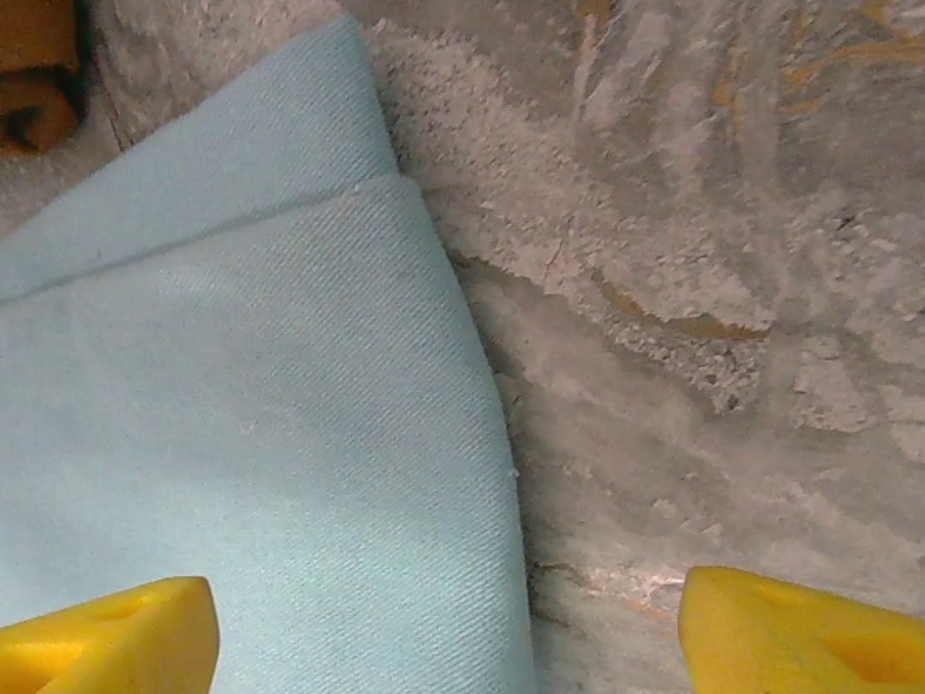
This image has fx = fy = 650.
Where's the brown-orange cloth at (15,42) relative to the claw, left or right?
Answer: left
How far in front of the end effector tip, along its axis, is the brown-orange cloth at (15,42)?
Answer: 16.9 cm
